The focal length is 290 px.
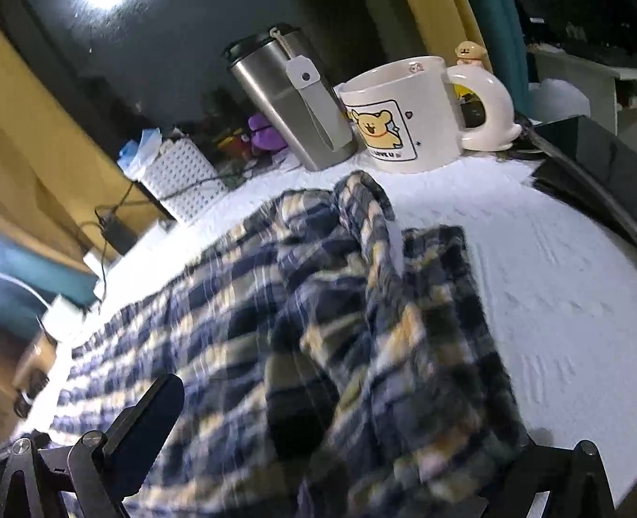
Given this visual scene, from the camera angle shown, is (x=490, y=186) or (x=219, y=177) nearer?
(x=490, y=186)

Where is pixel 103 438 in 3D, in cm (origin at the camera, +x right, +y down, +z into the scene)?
(-6.6, 5.2, 5.7)

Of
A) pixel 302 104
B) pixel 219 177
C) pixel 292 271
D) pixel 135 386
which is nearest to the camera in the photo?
pixel 292 271

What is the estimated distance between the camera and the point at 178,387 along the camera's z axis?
94 mm

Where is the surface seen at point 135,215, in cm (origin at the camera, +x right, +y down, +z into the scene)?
(-34.2, -9.3, 46.7)

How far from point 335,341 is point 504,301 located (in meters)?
0.085

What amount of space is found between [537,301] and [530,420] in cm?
5.7

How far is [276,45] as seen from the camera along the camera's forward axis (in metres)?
0.212

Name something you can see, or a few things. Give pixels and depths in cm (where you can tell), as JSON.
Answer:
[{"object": "pants", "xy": [355, 347]}, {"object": "bear mug", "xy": [407, 111], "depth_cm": 18.9}, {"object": "steel tumbler", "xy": [293, 107], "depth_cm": 25.9}]

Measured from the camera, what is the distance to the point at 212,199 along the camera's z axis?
1.379 feet

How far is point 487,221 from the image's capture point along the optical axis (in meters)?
0.156

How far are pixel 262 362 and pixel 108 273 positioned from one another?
477 mm

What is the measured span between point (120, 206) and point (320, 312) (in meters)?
0.501

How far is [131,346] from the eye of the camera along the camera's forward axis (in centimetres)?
22.9

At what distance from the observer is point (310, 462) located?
3.47 inches

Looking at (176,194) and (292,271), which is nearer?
(292,271)

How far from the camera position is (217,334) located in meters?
0.167

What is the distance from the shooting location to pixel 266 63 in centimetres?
22.5
